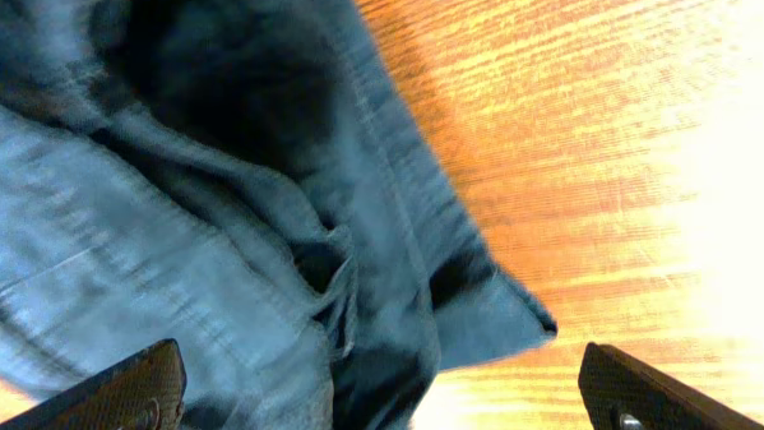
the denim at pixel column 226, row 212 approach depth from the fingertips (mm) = 75
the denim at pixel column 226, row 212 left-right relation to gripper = left
